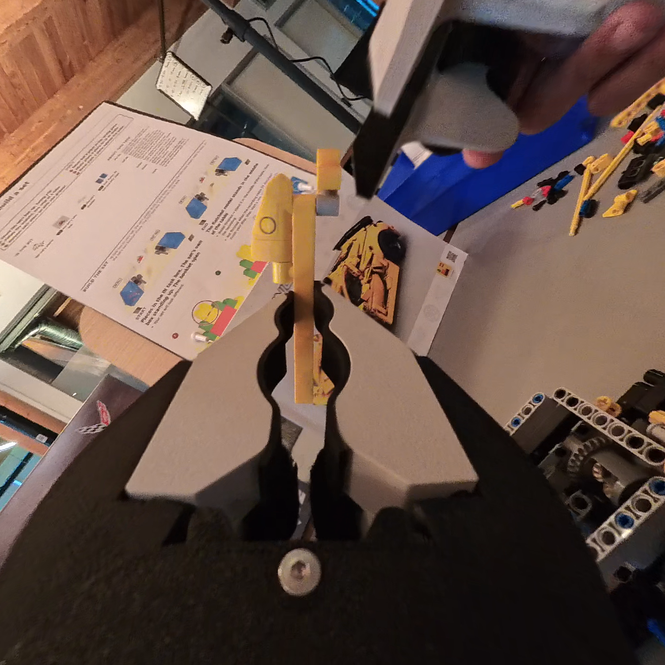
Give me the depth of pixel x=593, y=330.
Somewhere near 0.240 metres.

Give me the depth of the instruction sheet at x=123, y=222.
Somewhere near 0.423 metres.

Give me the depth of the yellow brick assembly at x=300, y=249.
Somewhere near 0.126 metres.

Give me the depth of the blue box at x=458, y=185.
Somewhere near 0.453 metres.

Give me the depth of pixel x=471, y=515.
Somewhere near 0.063 metres.

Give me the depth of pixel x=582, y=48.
Somewhere near 0.137 metres.

